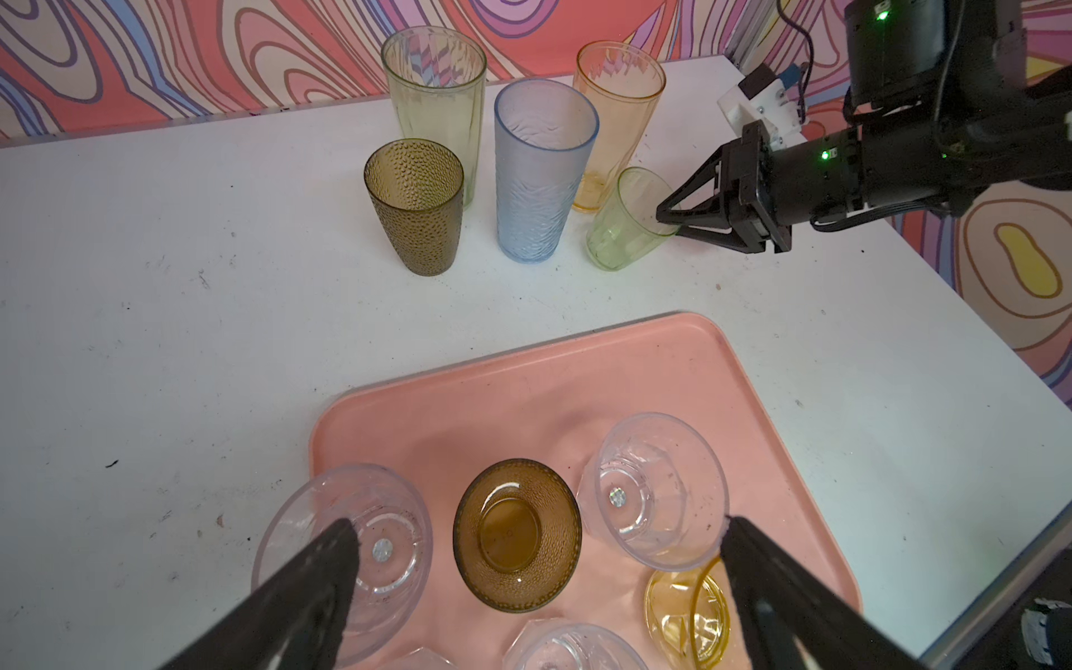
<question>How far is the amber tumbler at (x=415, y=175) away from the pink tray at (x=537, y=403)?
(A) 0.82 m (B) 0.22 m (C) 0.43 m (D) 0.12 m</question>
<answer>B</answer>
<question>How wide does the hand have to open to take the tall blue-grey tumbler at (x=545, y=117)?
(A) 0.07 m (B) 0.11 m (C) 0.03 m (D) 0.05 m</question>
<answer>A</answer>
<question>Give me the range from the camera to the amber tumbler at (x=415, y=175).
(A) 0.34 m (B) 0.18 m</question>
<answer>A</answer>
